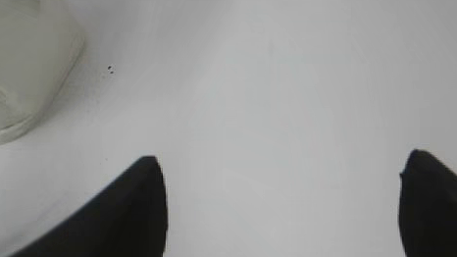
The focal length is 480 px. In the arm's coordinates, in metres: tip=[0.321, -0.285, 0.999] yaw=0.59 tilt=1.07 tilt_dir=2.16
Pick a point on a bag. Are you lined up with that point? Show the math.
Bag: at (19, 42)
Spot straight below the gripper: below the image
Gap right in the image: about -0.190 m
Gap up in the image: about 0.194 m
Image right, in the arm's axes = (cos(yaw), sin(yaw)) = (cos(0.59), sin(0.59)) = (0.831, 0.556)
Image up, in the arm's axes = (-sin(yaw), cos(yaw)) = (-0.556, 0.831)
Move = gap right * image right + gap up * image up = -0.190 * (0.831, 0.556) + 0.194 * (-0.556, 0.831) = (-0.266, 0.056) m
New position = tip + move = (0.321, -0.285) + (-0.266, 0.056) = (0.055, -0.229) m
Length of the move = sqrt((-0.266)^2 + 0.056^2) = 0.272 m
Lined up (within 0.02 m)? 0.272 >= 0.02, so no
